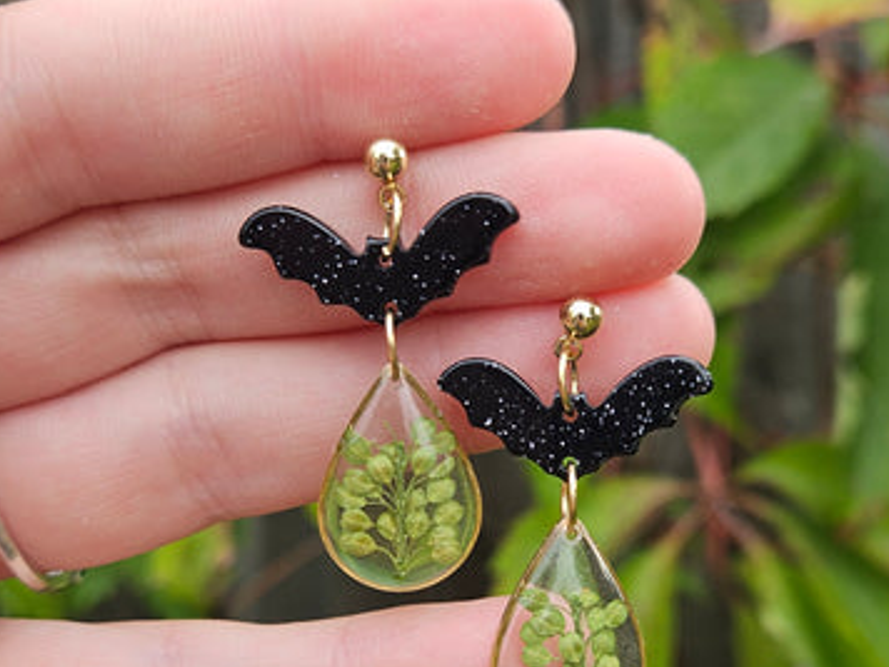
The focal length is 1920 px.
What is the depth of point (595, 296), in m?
0.191
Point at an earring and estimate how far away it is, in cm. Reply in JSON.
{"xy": [395, 420], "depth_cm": 19.3}
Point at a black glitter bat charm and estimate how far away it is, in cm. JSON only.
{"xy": [375, 268], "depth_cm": 18.8}
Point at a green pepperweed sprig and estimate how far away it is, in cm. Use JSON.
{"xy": [400, 498], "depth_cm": 19.6}
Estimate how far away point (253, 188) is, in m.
0.191
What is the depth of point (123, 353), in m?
0.200
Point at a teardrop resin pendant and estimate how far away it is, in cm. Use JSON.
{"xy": [568, 645], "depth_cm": 19.6}
